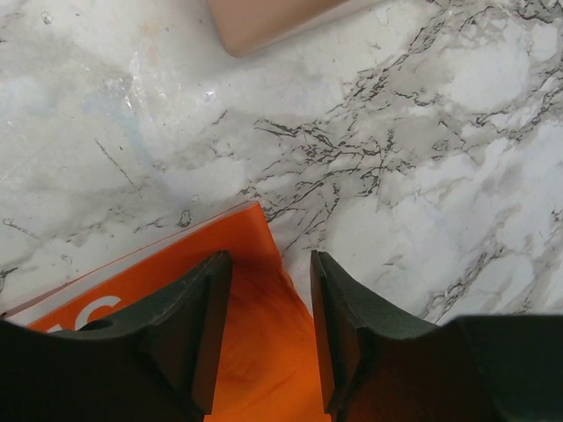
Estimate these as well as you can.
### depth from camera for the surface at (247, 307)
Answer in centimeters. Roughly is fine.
Close to 16 cm.

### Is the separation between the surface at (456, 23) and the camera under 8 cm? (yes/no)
no

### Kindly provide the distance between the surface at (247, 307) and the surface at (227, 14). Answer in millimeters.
About 121 mm apart.

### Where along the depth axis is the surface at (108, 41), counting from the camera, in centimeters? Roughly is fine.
It's 12 cm away.

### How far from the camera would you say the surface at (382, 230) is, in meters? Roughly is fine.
The camera is 0.20 m from the surface at (382, 230).

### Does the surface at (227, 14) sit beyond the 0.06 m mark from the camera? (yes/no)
yes

